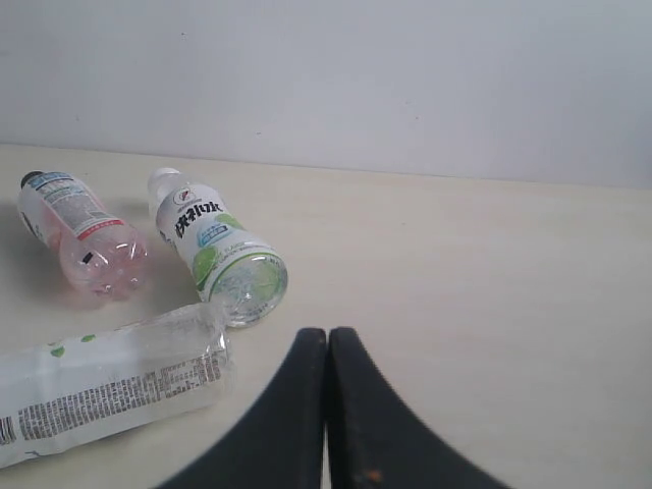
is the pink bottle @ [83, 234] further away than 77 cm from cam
Nope.
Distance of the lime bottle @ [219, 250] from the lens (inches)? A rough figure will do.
15 in.
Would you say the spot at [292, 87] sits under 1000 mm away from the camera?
Yep.
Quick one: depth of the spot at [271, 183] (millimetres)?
634 mm.
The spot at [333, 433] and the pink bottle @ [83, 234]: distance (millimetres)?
347 mm.
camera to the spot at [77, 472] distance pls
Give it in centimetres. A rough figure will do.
30 cm.
